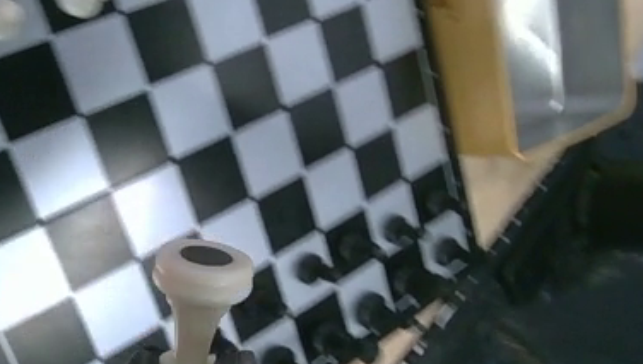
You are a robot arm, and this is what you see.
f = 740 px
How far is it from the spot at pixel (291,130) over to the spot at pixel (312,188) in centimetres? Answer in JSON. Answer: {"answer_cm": 3.1}
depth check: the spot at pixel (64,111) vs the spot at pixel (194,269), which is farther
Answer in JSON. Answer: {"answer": "spot at pixel (64,111)"}
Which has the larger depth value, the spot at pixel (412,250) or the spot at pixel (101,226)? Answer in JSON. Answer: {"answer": "spot at pixel (412,250)"}
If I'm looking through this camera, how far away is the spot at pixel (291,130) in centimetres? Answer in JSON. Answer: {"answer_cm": 35.1}
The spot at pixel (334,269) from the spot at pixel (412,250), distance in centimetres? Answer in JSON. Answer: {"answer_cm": 5.6}
